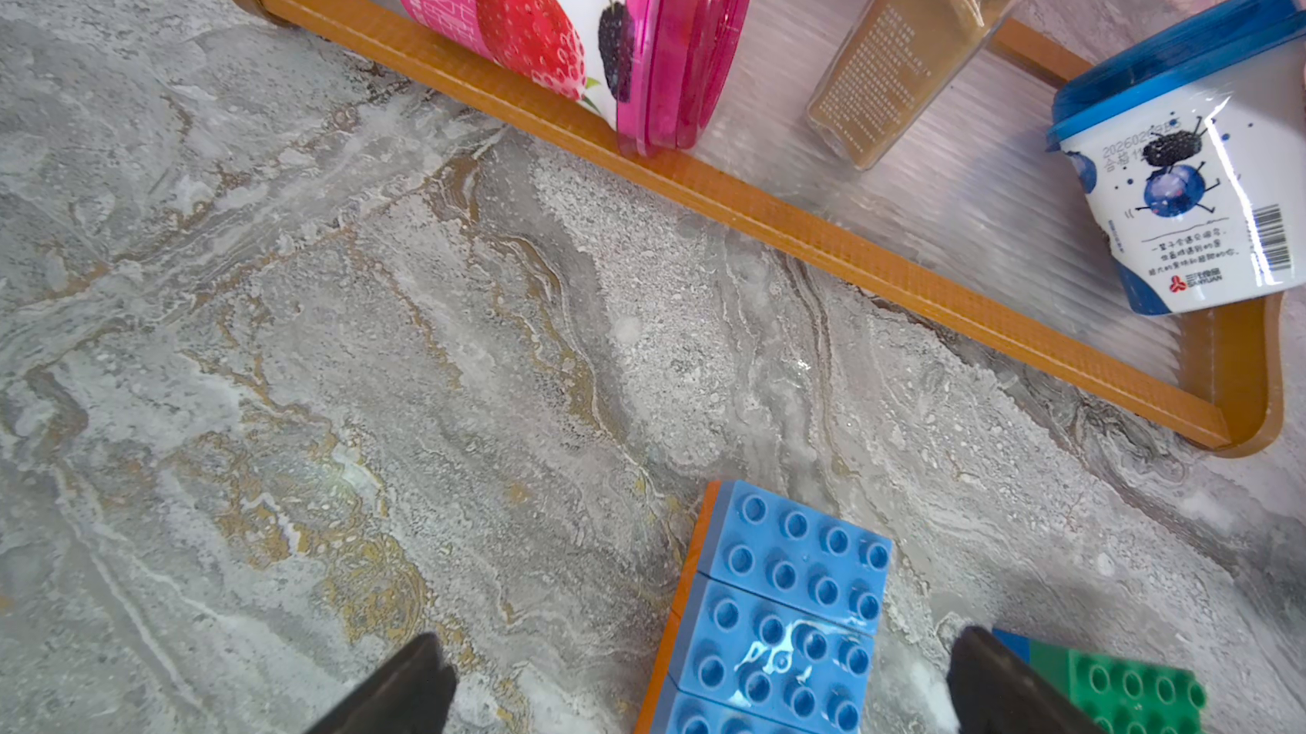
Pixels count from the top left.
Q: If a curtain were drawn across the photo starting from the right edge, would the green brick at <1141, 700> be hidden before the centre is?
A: Yes
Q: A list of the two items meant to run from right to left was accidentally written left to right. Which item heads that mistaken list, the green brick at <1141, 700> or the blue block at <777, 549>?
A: The blue block
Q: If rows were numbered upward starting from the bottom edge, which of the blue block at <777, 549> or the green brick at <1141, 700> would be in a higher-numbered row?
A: The blue block
